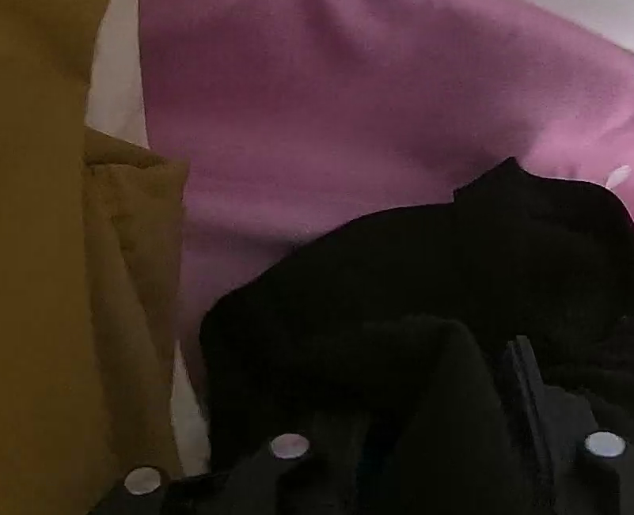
The z-distance from the camera to the spot at pixel [155, 244] is 14 cm.
The spot at pixel [85, 503] has a depth from the camera of 9 cm.
For the spot at pixel [330, 193] versus the spot at pixel [630, 472], the deeper object is the spot at pixel [330, 193].
The camera sees the spot at pixel [536, 426] at a depth of 8 cm.
The estimated depth of the spot at pixel [107, 220] from the camera is 12 cm.
The estimated depth of the spot at pixel [338, 206] from the camera is 24 cm.
